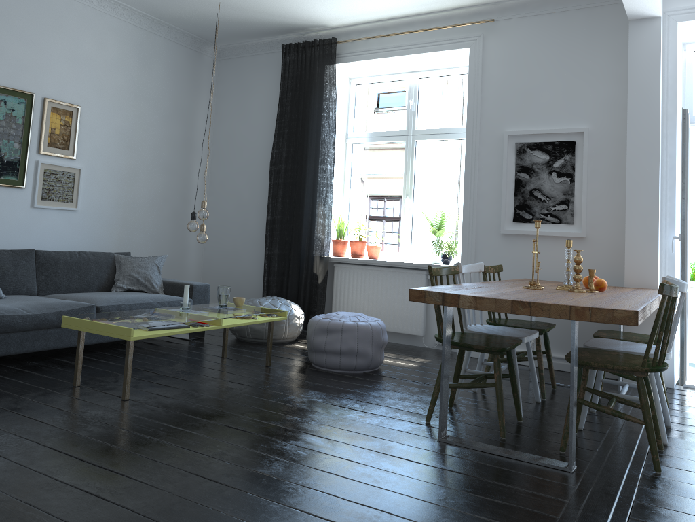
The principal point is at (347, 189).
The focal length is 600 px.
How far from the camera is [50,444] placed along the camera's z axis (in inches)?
99.5

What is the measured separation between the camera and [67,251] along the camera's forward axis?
16.6 ft

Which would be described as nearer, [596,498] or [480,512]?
[480,512]

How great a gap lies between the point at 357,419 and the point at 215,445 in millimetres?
836

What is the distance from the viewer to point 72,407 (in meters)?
3.06

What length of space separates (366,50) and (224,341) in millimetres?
3162

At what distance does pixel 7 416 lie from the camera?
2866 mm

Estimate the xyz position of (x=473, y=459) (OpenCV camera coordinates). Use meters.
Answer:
(0.56, 1.19, 2.64)

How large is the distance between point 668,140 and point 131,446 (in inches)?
165

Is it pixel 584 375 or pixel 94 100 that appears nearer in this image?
pixel 584 375

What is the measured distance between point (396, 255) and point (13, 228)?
352 centimetres

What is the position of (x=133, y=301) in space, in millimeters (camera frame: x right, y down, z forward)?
(-1673, 872, 4668)

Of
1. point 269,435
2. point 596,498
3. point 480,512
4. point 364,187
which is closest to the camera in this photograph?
point 480,512

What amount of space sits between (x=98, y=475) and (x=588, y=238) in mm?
3901

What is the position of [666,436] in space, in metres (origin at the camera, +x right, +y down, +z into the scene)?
(1.61, 1.25, 3.02)

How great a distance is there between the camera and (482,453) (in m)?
2.73

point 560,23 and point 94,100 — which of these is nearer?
point 560,23

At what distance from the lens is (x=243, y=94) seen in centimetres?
684

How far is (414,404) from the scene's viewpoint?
351cm

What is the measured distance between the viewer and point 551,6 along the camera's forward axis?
16.8 feet

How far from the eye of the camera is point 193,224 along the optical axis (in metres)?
3.88

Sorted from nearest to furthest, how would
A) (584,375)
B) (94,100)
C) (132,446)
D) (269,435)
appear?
(132,446) → (269,435) → (584,375) → (94,100)

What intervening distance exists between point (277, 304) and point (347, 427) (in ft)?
7.91
